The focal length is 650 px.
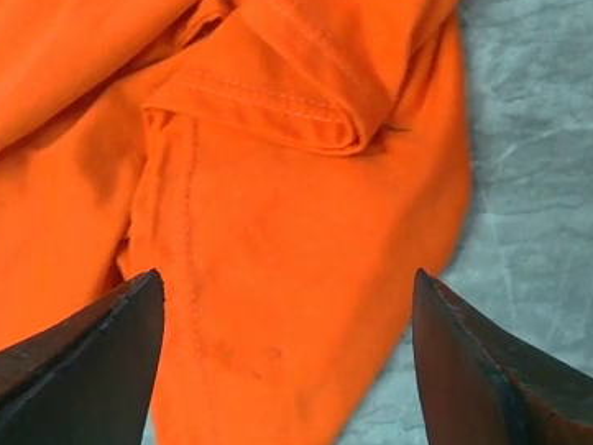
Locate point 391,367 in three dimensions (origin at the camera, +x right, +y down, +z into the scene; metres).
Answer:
(0.038, 0.058, 0.258)

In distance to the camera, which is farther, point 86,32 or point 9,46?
point 9,46

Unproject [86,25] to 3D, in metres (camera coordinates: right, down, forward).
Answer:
(-0.082, -0.077, 0.252)

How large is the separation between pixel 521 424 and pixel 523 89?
0.617 feet

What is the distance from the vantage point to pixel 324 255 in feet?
0.79

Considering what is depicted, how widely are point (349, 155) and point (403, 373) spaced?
0.09m

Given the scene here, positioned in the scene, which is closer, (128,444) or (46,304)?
(128,444)

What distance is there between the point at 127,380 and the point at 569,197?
0.18 metres

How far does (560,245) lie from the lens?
237 millimetres

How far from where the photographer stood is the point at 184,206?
0.821 ft

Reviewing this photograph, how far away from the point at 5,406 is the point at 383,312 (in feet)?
0.58

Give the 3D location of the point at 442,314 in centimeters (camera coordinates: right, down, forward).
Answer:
(2.6, 1.6, 11.5)

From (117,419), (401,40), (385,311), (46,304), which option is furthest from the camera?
(46,304)

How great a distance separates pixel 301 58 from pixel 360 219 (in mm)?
62

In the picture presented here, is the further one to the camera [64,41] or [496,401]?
[64,41]

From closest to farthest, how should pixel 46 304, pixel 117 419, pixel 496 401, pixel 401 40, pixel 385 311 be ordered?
1. pixel 496 401
2. pixel 117 419
3. pixel 401 40
4. pixel 385 311
5. pixel 46 304

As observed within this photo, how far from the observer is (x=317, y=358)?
0.25m

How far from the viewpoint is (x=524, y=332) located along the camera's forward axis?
24.3 centimetres

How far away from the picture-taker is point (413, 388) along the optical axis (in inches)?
10.09

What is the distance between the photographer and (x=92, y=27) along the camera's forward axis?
25.2cm

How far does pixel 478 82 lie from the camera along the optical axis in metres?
0.24

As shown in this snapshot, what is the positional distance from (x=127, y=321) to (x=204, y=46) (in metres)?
0.16

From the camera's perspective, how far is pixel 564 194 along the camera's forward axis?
0.772ft
